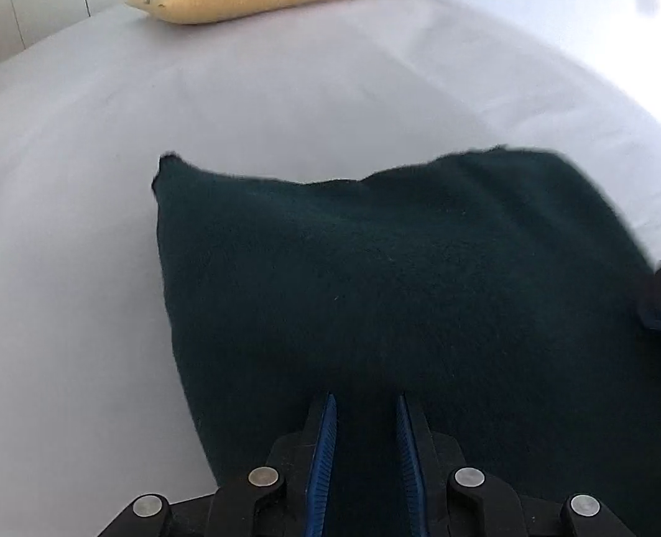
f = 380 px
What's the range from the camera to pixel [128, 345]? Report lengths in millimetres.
258
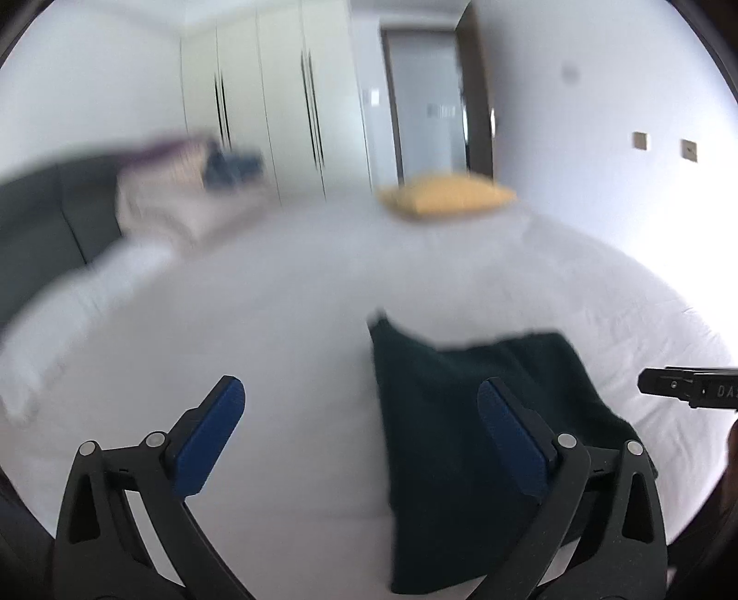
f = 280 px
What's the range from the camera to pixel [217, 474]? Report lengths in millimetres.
313
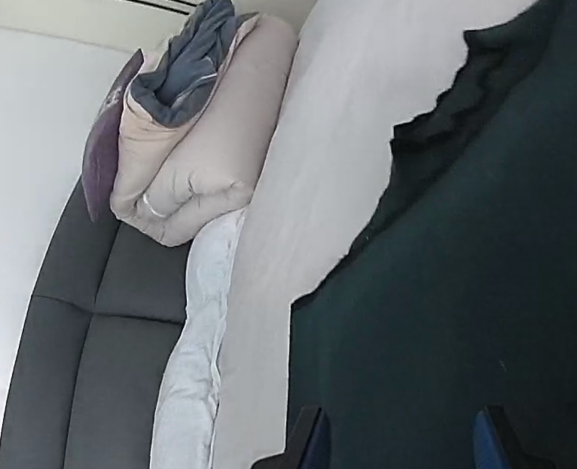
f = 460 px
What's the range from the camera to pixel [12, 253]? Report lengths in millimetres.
1708
